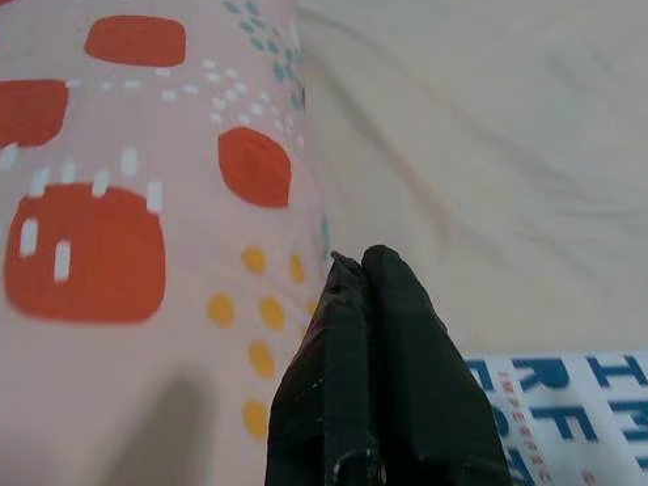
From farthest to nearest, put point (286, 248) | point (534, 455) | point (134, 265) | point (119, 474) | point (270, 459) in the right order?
point (534, 455) → point (286, 248) → point (134, 265) → point (119, 474) → point (270, 459)

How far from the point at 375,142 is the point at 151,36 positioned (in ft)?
0.797

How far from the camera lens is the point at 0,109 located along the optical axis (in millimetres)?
246

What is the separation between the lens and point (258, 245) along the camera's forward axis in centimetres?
25.5

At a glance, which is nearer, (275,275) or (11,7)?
(275,275)

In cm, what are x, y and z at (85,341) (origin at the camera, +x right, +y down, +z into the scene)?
(-8.6, 3.5, 19.2)

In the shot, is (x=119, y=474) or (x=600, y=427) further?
(x=600, y=427)

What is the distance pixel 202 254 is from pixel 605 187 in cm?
41.8

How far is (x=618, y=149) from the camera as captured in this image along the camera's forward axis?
54.1 centimetres

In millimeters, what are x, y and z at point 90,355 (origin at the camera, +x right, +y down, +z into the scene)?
(-83, 40, 190)

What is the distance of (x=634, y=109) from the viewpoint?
1.926 feet

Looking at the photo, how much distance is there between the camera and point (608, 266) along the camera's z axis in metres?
0.446

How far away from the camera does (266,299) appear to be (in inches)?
9.51

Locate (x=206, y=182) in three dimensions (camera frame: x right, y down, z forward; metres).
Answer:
(-0.057, -0.029, 0.257)

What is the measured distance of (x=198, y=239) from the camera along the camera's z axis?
0.238 metres

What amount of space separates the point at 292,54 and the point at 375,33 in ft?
0.707

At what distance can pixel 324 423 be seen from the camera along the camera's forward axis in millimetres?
64

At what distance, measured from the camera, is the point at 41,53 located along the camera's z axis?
0.903 ft

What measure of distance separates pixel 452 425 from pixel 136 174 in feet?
0.683

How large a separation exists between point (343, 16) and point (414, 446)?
24.33 inches

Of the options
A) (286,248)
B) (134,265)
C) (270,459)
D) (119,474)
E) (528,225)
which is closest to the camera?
(270,459)

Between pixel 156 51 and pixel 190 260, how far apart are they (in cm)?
13.6

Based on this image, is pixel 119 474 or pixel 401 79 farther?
pixel 401 79
